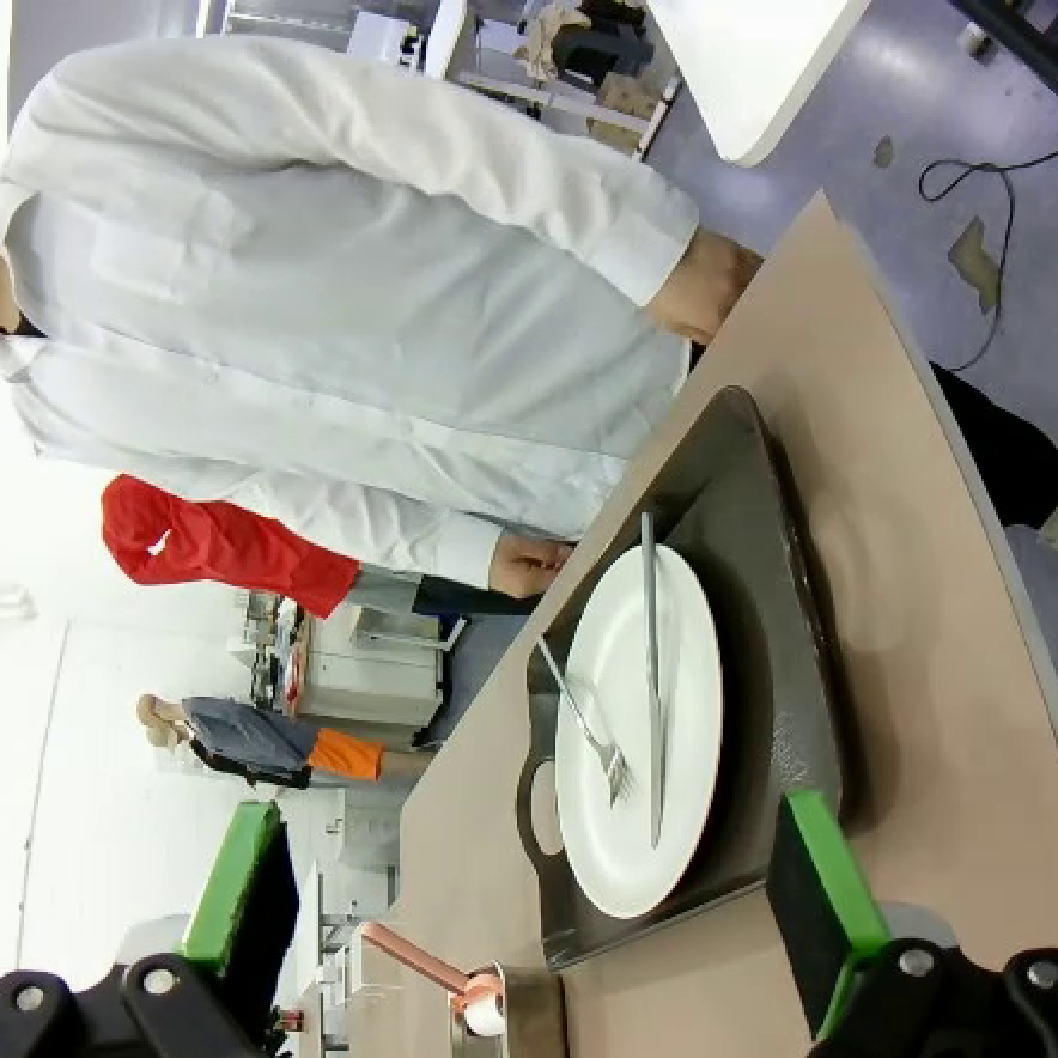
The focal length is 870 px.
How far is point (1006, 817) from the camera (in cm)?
30.6
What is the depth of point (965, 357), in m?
1.452
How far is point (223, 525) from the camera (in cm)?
251.9
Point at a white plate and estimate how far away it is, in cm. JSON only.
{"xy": [623, 874], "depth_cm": 57.4}
